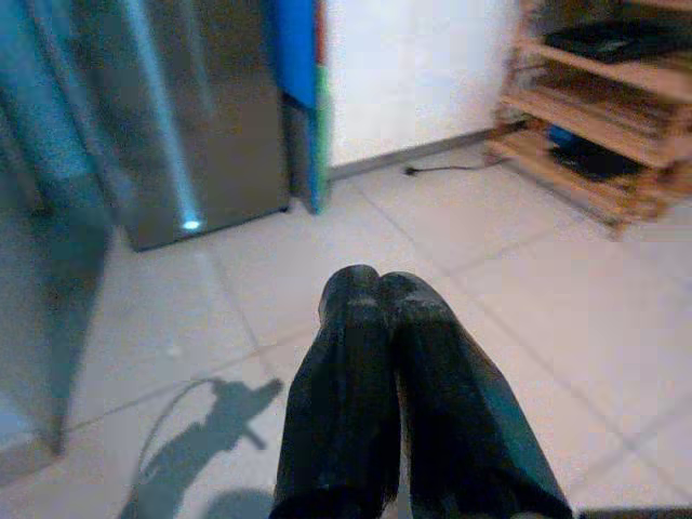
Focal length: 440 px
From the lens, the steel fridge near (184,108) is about 102 cm away.
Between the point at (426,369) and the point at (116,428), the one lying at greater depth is the point at (116,428).
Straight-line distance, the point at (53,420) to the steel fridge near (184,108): 71 cm.
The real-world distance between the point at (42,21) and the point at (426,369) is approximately 107 cm.
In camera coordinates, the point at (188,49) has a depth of 95 cm.
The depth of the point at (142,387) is 90 cm.
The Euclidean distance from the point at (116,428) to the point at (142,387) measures 9 cm.
